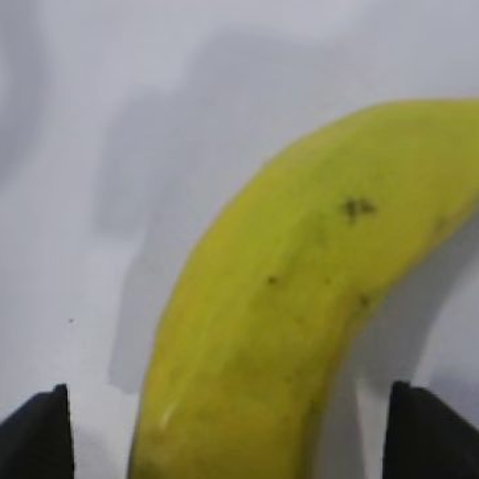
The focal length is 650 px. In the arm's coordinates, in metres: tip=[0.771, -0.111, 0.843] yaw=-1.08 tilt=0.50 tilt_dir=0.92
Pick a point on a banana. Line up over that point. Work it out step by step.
Banana: pixel (303, 254)
Where the gripper would land: (225, 429)
Error right in the picture ≈ 0.016 m
Error up in the picture ≈ 0.031 m
Picture right, in the arm's axes = (cos(yaw), sin(yaw)) = (cos(-1.08), sin(-1.08)) = (0.471, -0.882)
Picture up, in the arm's axes = (-sin(yaw), cos(yaw)) = (0.882, 0.471)
Move = error right × picture right + error up × picture up = 0.016 × (0.471, -0.882) + 0.031 × (0.882, 0.471) = (0.035, 0.000) m
Target = tip + move = (0.771, -0.111) + (0.035, 0.000) = (0.806, -0.111) m
Distance to move = √(0.035² + 0.000²) = 0.035 m
Already lined up (within 0.02 m)? 0.035 ≥ 0.02, so no
